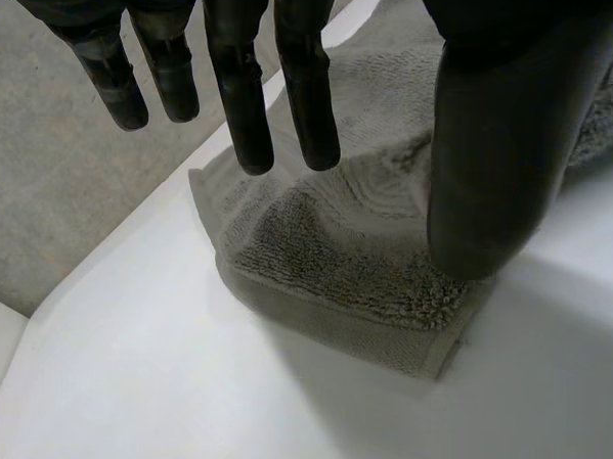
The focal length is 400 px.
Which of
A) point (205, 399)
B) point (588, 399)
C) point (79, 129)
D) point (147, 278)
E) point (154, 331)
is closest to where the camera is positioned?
point (588, 399)

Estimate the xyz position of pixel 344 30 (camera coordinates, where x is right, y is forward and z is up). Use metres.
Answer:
(0.054, 0.574, 0.285)

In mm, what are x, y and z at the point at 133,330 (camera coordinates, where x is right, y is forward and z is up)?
(-131, 300, -77)

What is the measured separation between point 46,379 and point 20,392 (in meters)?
0.055

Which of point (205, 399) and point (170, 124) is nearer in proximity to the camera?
point (205, 399)

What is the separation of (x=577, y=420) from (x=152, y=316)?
0.869 feet

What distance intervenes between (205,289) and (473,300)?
18.1 cm

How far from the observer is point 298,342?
6.99 inches

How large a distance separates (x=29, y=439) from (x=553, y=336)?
34.9 cm

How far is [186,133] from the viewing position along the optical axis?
2.084 ft

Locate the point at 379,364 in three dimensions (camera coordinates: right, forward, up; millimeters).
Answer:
(26, 145, -49)

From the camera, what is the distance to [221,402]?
18.3 cm

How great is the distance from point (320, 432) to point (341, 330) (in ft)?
0.129

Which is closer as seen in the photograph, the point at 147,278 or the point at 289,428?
the point at 289,428

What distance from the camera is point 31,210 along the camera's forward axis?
0.578m

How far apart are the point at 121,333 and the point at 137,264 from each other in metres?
0.105

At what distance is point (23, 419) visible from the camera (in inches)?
12.81

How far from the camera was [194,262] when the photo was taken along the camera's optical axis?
0.311 metres

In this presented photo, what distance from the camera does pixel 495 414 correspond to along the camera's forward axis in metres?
0.111

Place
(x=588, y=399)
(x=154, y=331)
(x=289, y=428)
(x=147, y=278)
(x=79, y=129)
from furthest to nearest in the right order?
(x=79, y=129), (x=147, y=278), (x=154, y=331), (x=289, y=428), (x=588, y=399)

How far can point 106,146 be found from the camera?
596 mm

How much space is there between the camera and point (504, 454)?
0.104 meters
